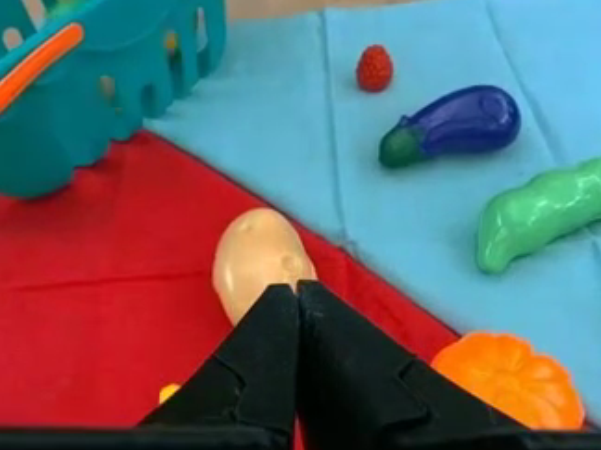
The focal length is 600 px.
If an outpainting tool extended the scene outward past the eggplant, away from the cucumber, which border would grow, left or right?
Left

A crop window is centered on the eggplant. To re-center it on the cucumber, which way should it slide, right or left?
Right

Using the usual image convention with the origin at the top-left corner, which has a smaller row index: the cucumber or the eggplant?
The eggplant

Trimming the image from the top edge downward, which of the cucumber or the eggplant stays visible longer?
The cucumber

